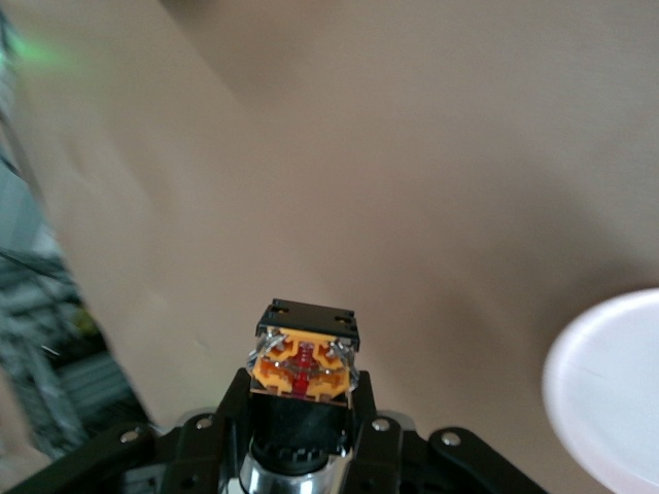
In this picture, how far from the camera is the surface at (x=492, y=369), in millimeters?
377
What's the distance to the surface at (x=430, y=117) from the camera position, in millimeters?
369
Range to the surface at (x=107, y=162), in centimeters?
67.0
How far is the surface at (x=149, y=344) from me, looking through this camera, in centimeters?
69.6
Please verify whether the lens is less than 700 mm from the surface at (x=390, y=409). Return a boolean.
True
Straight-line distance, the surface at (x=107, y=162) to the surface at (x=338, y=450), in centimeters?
69.1
